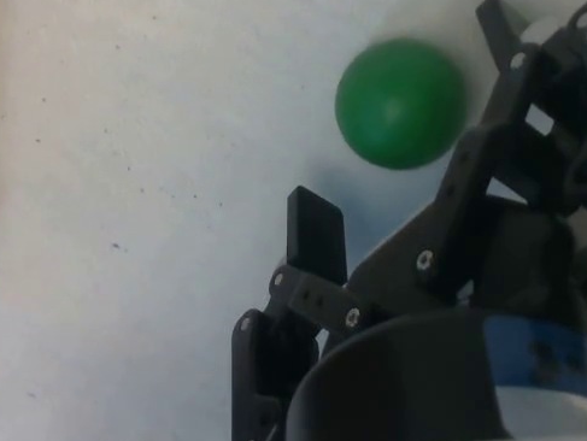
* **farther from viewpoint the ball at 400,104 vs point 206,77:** Point 206,77
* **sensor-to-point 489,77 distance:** 26 centimeters
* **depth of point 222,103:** 28 centimeters
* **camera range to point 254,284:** 34 centimeters
